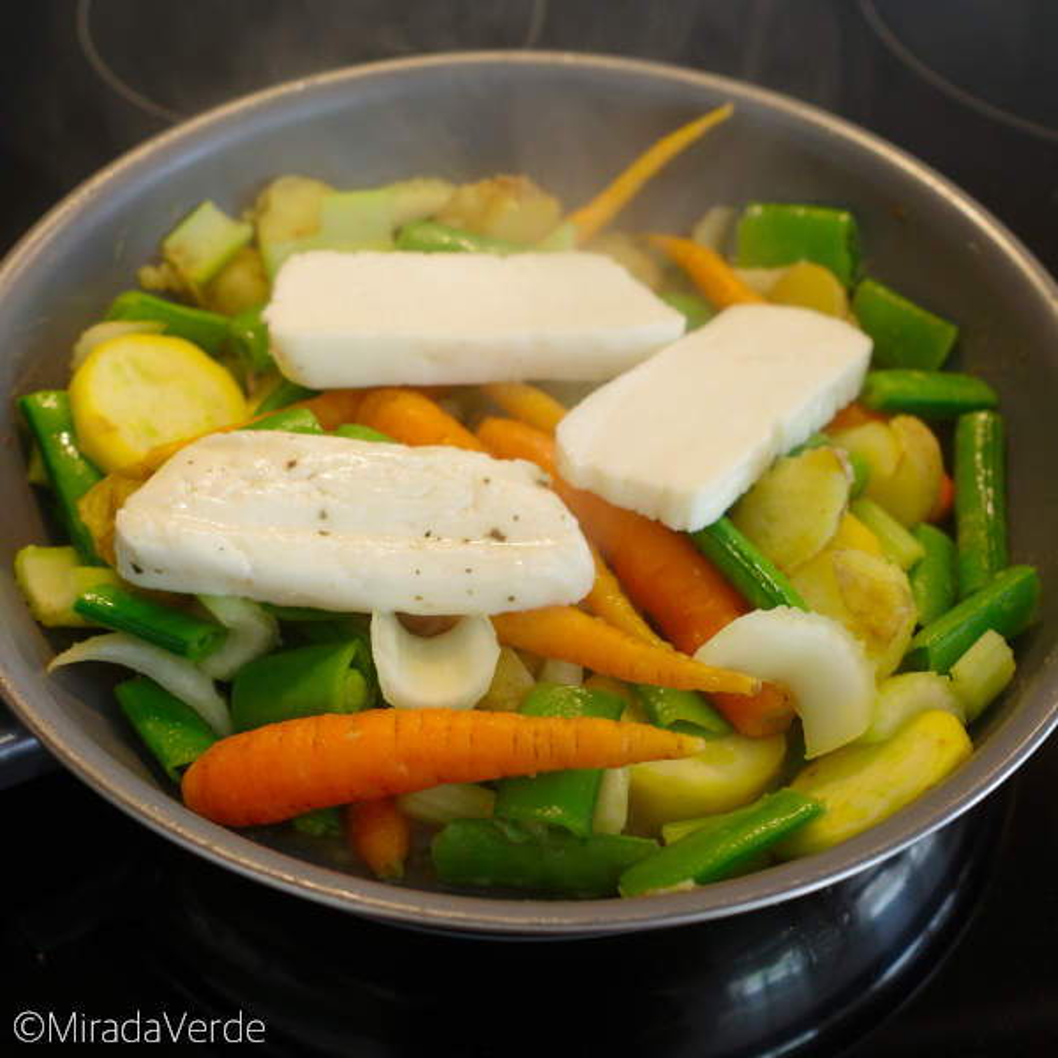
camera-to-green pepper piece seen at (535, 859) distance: 315 mm
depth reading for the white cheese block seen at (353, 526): 331 mm
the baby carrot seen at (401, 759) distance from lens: 312 mm
